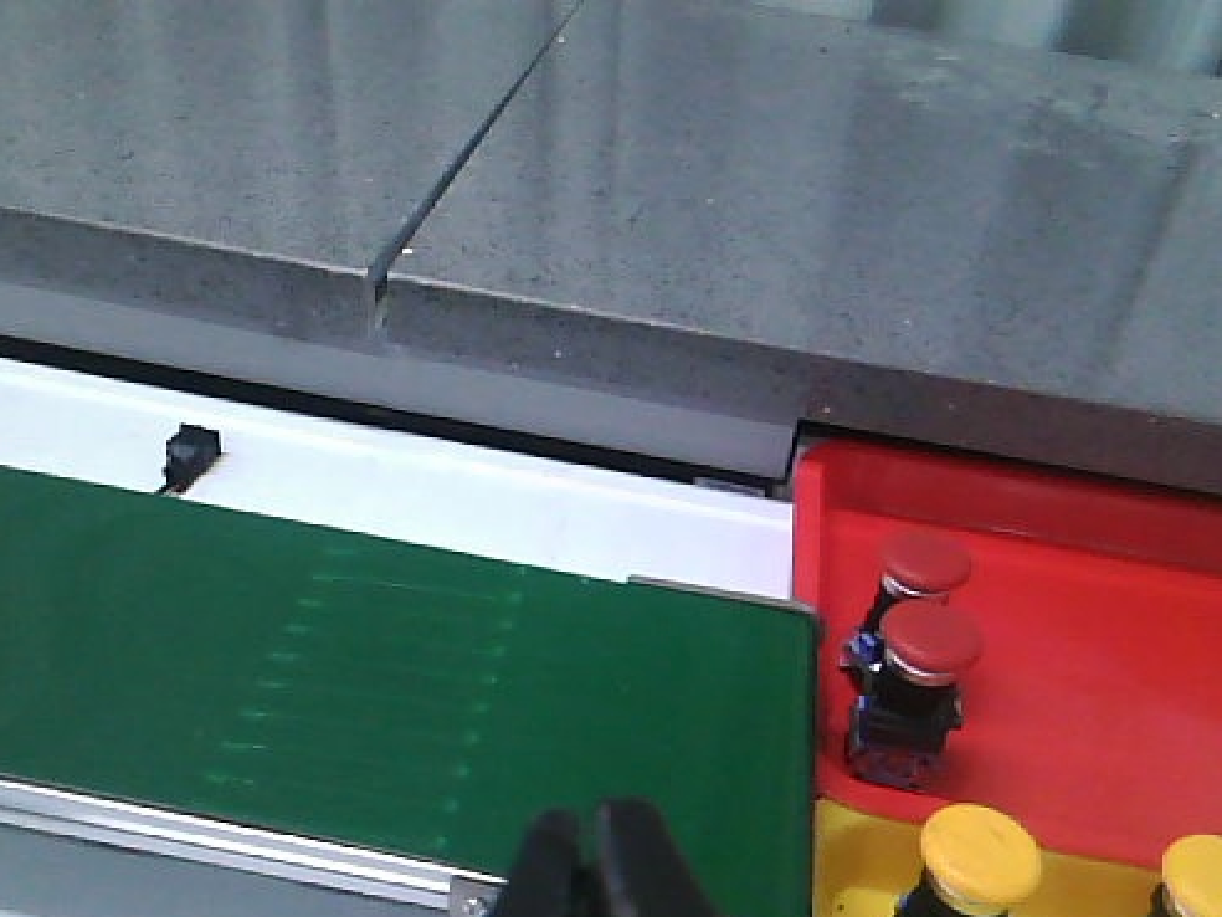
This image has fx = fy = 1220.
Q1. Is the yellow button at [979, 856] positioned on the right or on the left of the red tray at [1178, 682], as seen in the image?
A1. Left

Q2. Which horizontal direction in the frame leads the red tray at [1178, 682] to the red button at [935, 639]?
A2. Left

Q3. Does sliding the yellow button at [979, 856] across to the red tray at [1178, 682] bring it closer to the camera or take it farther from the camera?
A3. Farther

